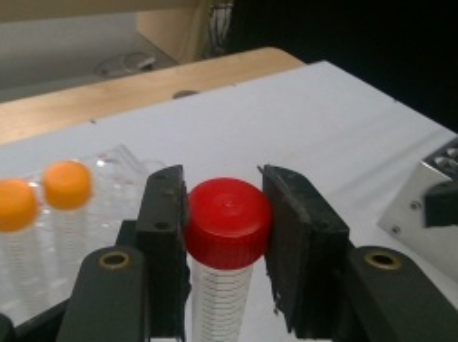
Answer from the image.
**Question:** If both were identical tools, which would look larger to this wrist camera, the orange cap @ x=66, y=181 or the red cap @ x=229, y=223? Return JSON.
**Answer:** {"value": "the red cap"}

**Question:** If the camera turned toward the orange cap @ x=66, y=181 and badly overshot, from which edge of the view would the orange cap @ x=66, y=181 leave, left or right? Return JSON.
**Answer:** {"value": "right"}

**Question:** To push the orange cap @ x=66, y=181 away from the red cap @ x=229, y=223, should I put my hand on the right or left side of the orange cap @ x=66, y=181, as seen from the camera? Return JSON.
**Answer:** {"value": "right"}

